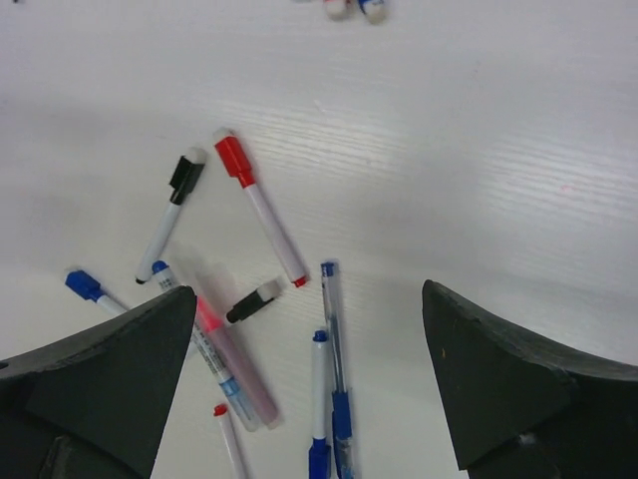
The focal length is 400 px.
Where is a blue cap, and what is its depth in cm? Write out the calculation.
Position in the image: (81, 281)
Edges: (69, 273), (100, 297)
Size in the image = √((100 − 69)² + (297 − 273)²) = 39 px
Physical size ≈ 3.2 cm
Depth = focal length × physical size / size in the image = 400 × 3.2 / 39 = 32.8 cm
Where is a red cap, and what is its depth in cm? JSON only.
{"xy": [229, 149], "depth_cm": 24.4}
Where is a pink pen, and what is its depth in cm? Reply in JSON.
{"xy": [211, 323], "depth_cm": 25.8}
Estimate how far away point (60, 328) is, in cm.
33.2
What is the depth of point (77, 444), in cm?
7.8
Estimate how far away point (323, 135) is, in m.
0.235
